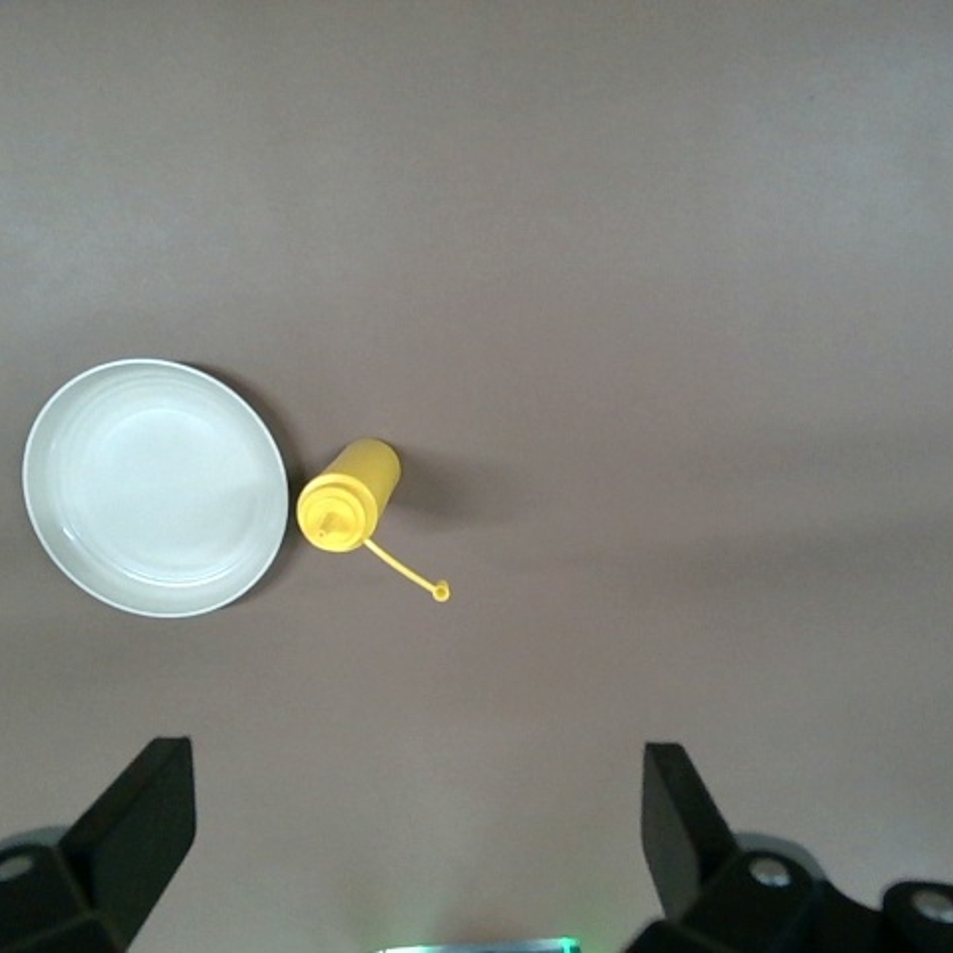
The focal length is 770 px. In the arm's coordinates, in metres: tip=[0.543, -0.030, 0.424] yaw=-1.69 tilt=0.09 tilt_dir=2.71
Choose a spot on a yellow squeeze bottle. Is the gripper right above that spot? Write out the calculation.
Yellow squeeze bottle: pixel (344, 501)
Where the gripper would land: (470, 447)
Offset right in the picture ~ -0.068 m
Offset up in the picture ~ -0.005 m
Picture right, in the arm's axes = (cos(yaw), sin(yaw)) = (cos(-1.69), sin(-1.69)) = (-0.119, -0.993)
Picture up, in the arm's axes = (-sin(yaw), cos(yaw)) = (0.993, -0.119)
Move = offset right * picture right + offset up * picture up = -0.068 * (-0.119, -0.993) + (-0.005) * (0.993, -0.119) = (0.003, 0.068) m
Goal = tip + move = (0.543, -0.030) + (0.003, 0.068) = (0.546, 0.038) m
Distance to move = sqrt(0.003**2 + 0.068**2) = 0.068 m
Lined up (within 0.02 m)? 0.068 >= 0.02, so no
